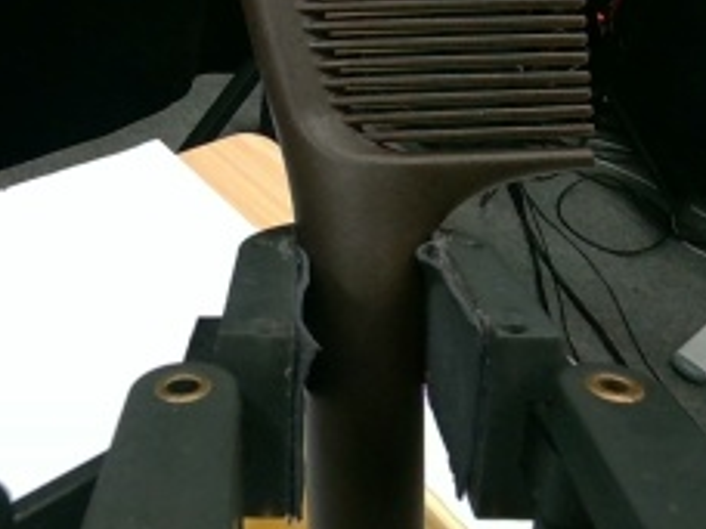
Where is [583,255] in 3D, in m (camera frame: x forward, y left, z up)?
(1.544, -0.512, 0.022)

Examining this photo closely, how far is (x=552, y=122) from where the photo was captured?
0.098 m

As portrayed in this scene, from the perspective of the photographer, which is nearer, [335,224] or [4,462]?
[335,224]

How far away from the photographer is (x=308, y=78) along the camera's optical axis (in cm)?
9.5

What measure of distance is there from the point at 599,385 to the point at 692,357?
4.543ft

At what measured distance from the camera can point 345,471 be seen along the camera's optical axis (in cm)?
10.3

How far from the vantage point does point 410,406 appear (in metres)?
0.102

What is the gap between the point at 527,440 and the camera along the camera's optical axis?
7.7cm

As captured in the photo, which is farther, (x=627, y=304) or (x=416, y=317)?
(x=627, y=304)

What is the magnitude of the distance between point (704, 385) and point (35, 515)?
56.42 inches

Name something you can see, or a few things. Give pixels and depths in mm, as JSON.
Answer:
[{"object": "comb", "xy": [422, 60], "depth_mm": 95}]

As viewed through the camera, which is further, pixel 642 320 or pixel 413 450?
pixel 642 320

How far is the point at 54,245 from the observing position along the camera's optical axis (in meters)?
0.409

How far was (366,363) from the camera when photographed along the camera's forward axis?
98 millimetres

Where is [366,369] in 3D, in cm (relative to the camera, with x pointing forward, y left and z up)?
(9.9, -0.2, -1.5)

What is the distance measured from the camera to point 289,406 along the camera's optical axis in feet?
0.250

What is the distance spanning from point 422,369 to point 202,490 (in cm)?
5.1

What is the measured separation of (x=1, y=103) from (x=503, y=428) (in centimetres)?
89.9
